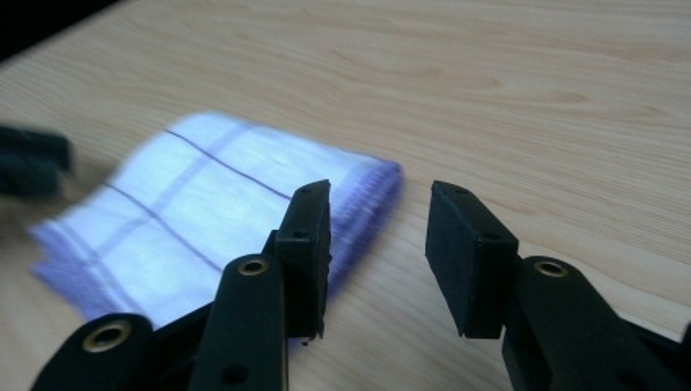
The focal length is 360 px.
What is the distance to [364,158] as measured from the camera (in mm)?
177

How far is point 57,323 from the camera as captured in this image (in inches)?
6.80

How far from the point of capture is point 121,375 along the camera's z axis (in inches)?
1.89

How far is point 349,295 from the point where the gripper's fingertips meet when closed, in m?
0.06

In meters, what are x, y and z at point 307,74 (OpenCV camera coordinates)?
(-0.030, -0.096, 0.280)

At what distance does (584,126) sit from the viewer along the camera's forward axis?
0.19m

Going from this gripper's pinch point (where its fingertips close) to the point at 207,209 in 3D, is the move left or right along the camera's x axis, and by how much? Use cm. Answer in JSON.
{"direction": "left", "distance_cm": 7.9}

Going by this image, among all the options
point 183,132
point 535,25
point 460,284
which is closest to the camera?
point 460,284

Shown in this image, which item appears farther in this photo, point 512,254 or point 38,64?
point 38,64

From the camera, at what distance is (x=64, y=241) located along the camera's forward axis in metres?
0.18

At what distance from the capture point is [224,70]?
0.31 meters

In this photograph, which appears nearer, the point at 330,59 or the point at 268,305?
the point at 268,305

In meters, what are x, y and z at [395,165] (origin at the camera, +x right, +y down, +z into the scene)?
(0.025, -0.015, 0.173)

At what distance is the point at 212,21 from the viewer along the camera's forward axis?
15.36 inches

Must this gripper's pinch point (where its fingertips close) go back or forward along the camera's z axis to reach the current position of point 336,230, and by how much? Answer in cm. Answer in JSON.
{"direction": "forward", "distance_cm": 4.2}

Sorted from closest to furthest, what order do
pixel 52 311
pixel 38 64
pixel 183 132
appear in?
pixel 52 311, pixel 183 132, pixel 38 64

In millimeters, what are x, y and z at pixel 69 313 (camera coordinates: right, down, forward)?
(-138, 59, 175)

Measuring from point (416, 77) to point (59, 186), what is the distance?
22.6 cm

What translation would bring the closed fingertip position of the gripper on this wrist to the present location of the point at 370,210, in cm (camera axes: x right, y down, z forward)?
(0.3, 0.1, 4.9)

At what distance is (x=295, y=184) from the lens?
0.576ft

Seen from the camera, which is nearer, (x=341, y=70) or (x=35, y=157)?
(x=35, y=157)

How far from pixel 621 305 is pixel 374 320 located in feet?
0.31

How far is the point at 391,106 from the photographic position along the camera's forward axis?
23.4 cm

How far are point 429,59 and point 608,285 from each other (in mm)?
189

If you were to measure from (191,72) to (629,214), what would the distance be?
13.17 inches

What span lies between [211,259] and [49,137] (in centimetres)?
12.3

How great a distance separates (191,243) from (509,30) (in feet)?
0.88
